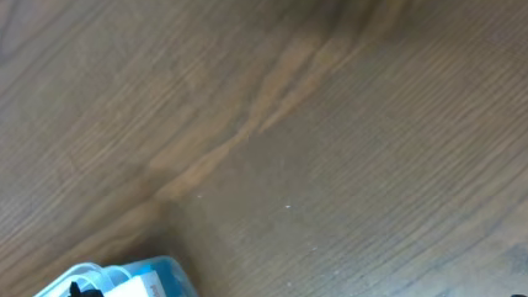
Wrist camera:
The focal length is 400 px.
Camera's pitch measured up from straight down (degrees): 22°
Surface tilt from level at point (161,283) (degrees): 90°
